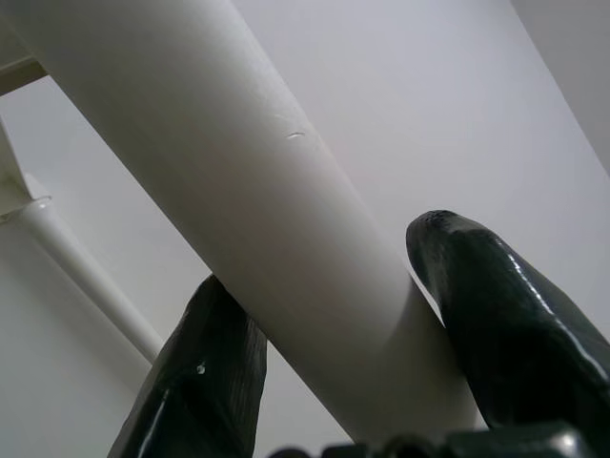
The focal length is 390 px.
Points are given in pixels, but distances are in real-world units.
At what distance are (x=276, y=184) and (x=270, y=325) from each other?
0.03m

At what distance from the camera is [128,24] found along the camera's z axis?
0.06 m

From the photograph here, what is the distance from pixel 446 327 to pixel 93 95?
0.246 ft

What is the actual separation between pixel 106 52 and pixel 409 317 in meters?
0.07

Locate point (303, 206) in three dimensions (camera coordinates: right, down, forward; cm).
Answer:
(0.0, -0.3, 6.6)

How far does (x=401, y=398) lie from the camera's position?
0.233 feet

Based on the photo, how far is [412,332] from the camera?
71 mm

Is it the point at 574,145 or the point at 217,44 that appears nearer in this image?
the point at 217,44

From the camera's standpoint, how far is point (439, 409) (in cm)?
7.2

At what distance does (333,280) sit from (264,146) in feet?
0.08

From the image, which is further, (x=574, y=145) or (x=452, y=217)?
(x=574, y=145)

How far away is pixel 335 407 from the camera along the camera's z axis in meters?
0.07

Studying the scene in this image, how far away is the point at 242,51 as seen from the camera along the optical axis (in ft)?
0.22

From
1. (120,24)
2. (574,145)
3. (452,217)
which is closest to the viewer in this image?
(120,24)

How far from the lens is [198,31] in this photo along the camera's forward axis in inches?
2.46

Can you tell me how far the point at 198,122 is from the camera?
2.48 inches

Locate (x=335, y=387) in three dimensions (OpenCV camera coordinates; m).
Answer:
(0.006, 0.030, 0.072)

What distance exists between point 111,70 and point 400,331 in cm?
6.6

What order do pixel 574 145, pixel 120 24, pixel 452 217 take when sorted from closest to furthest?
pixel 120 24 < pixel 452 217 < pixel 574 145

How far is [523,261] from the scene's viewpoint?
0.07 meters

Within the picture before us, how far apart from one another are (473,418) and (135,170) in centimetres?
7.8

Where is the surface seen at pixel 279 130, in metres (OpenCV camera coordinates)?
(-0.004, -0.016, 0.066)

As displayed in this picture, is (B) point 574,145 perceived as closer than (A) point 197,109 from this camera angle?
No
